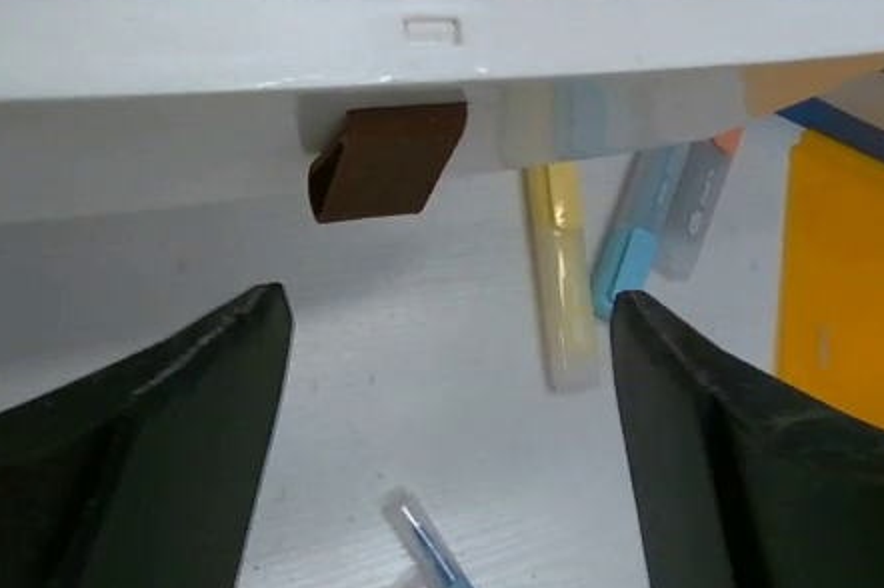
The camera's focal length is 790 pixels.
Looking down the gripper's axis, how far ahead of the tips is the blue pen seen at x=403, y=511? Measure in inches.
1.1 inches from the fingertips.
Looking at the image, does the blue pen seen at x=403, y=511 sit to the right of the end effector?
no
